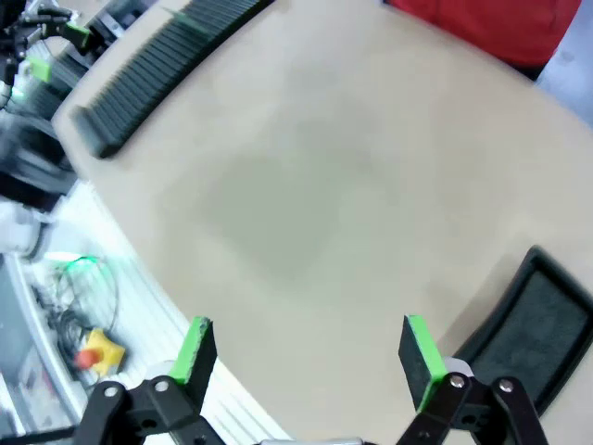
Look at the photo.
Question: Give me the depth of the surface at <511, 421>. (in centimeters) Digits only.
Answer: 6.8

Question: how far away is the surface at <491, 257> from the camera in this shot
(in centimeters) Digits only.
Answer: 34.3

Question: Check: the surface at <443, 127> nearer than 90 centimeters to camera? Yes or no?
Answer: Yes.

